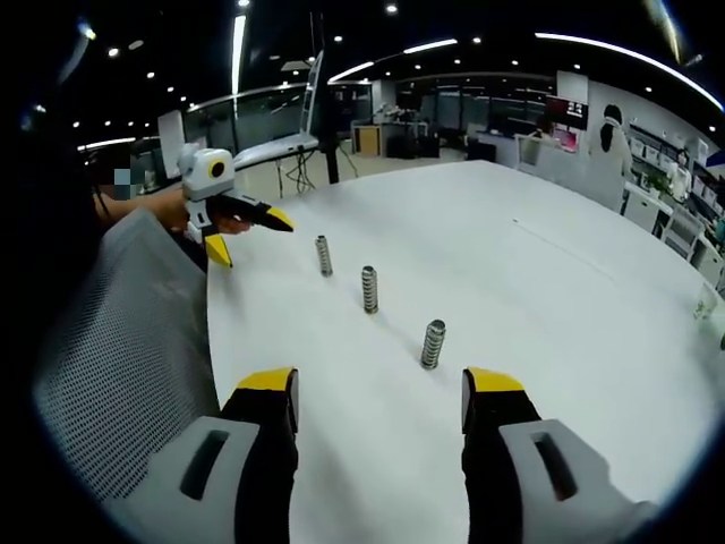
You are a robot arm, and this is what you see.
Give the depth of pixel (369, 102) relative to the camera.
roughly 4738 millimetres
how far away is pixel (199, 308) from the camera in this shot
roughly 308 millimetres
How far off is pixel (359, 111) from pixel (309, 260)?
roughly 5802 millimetres
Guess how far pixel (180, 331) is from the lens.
roughly 240 millimetres
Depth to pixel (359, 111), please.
roughly 4818 millimetres
